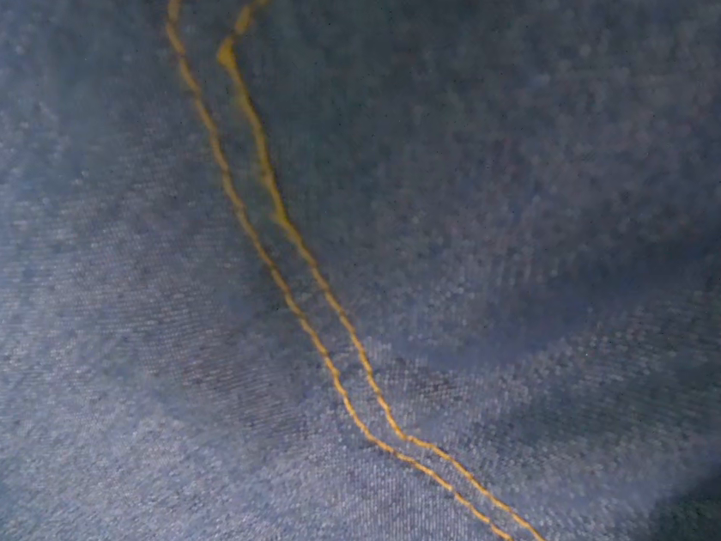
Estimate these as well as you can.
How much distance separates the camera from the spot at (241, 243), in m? Depth: 0.095 metres.
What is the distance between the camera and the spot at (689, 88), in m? The spot at (689, 88) sits about 0.059 metres away.
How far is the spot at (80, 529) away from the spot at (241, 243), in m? Looks like 0.103 metres.
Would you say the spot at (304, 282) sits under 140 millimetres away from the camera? yes
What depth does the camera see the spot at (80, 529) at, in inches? Roughly 6.1 inches.
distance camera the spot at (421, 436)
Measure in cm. The spot at (421, 436) sits about 10.0 centimetres away.
